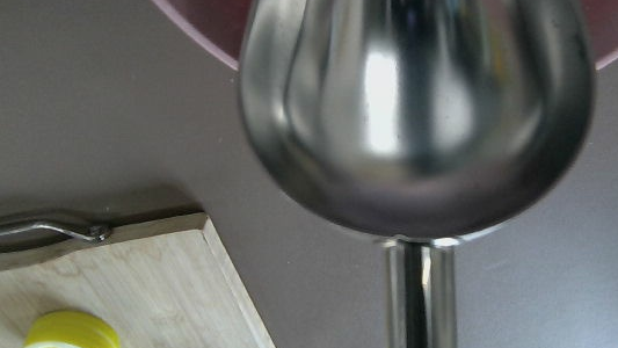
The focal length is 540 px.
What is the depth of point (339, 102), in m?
0.128
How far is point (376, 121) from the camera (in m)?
0.126
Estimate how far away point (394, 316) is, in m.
0.114
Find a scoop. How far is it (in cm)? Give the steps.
Location: (415, 62)
Endpoints: (262, 161), (571, 161)
Size in pixels = 571 - 262 = 309 px
Actual size ≈ 7.8 cm
Depth = focal length * actual size / size in pixels = 540 * 7.8 / 309 = 13.6 cm
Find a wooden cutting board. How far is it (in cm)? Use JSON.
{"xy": [164, 282], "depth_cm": 33.8}
